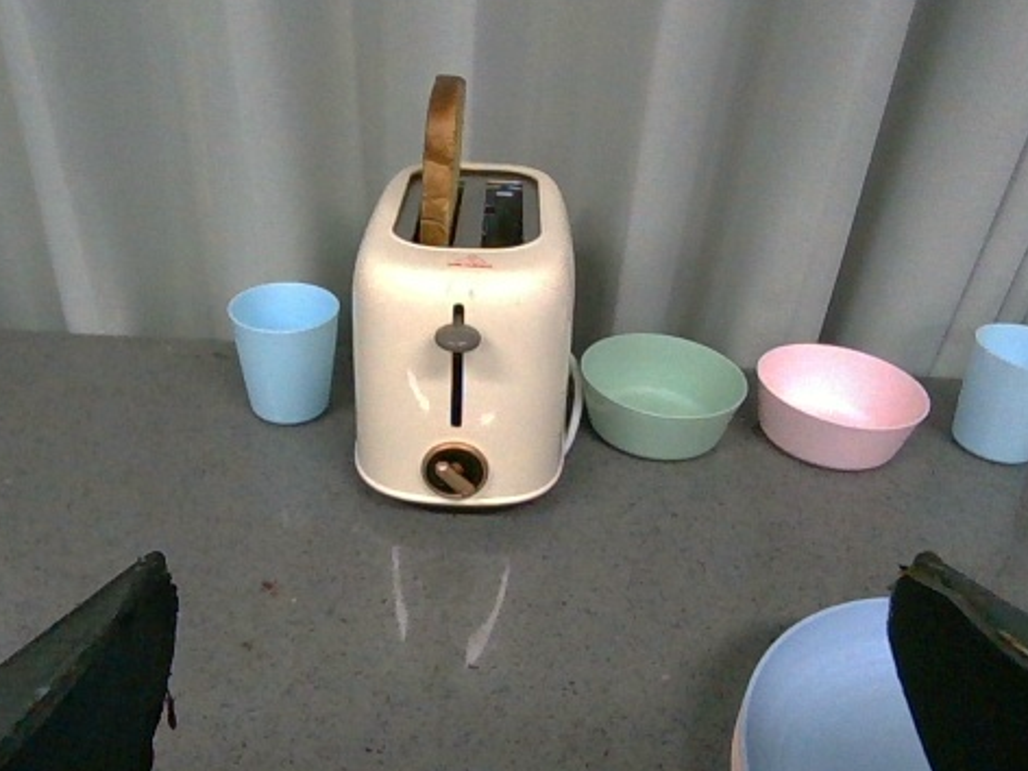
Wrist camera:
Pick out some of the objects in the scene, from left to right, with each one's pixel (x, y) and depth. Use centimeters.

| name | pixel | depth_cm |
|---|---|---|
| light blue cup | [286, 334] | 59.0 |
| cream toaster | [467, 384] | 49.5 |
| green bowl | [647, 395] | 69.7 |
| pink bowl | [826, 406] | 68.5 |

